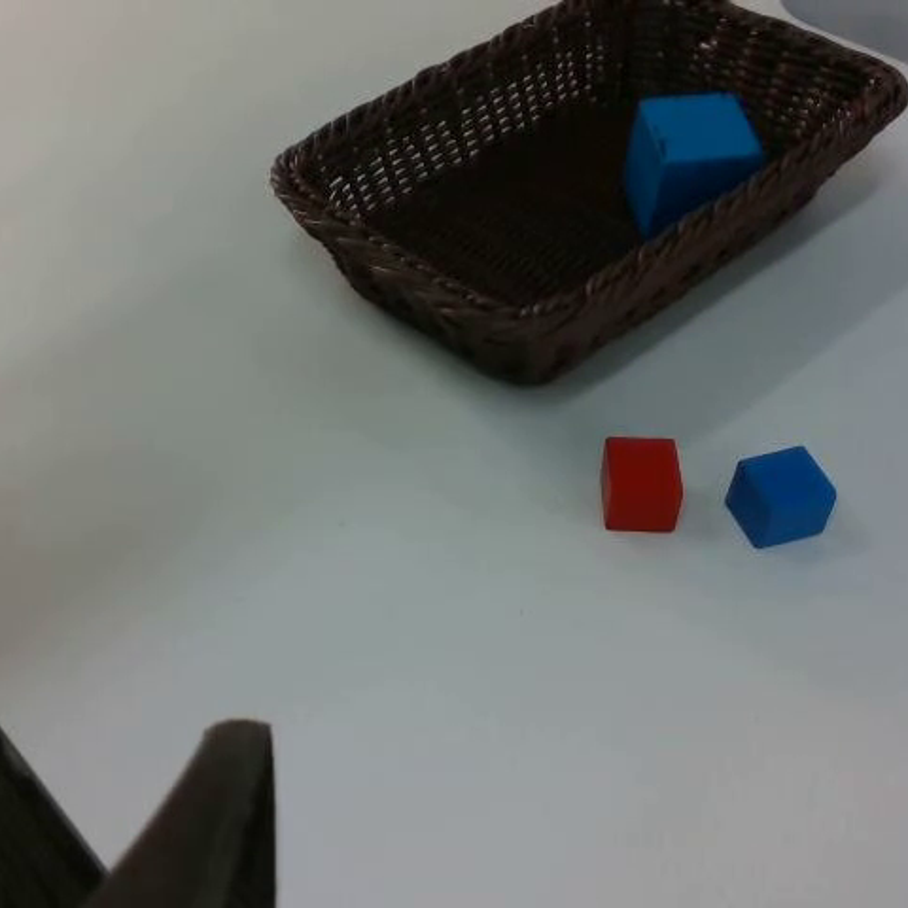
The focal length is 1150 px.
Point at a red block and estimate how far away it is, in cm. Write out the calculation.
Location: (642, 485)
Edge pixels: (643, 437), (643, 532)
Size in pixels = 532 - 437 = 95 px
Real size: about 4.0 cm
Depth = focal length * real size / size in pixels = 1150 * 4.0 / 95 = 48.4 cm
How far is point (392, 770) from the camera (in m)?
0.42
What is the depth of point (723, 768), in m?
0.42
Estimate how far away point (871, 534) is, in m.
0.48
